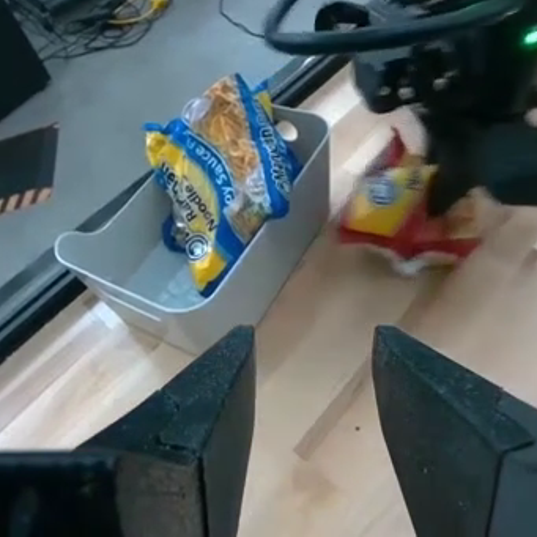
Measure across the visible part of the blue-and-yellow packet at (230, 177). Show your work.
Actual span ≈ 10.1 cm
Opposite edges: (174, 212), (285, 144)
Apparent span = √((285 − 174)² + (212 − 144)²) = 130 px
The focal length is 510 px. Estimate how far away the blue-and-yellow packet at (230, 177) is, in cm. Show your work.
Depth = focal length × actual span / apparent span = 510 × 10.1 / 130 = 39.6 cm
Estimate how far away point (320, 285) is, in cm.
40.0
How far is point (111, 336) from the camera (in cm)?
41.2
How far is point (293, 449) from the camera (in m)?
0.326
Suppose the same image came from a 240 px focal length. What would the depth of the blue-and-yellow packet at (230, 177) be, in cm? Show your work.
Depth = focal length × actual span / apparent span = 240 × 10.1 / 130 = 18.6 cm
